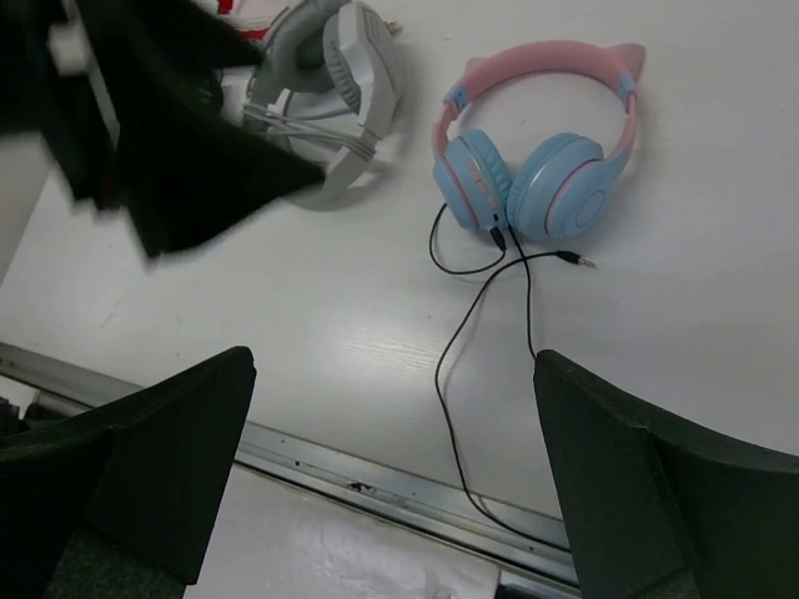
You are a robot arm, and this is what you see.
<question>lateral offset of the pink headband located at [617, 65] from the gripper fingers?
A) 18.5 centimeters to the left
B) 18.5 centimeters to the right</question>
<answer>B</answer>
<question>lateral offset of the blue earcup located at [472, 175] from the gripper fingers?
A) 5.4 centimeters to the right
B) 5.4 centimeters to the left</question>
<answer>A</answer>
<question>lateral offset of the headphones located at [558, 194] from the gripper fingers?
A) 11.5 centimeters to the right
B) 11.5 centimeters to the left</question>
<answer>A</answer>
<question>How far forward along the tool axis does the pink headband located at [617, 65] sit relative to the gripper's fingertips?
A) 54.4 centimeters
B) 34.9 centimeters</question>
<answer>B</answer>
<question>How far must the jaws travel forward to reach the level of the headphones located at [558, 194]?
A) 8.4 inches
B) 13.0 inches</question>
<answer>A</answer>
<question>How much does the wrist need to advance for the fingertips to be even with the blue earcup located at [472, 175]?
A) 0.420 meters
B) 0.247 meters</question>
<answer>B</answer>
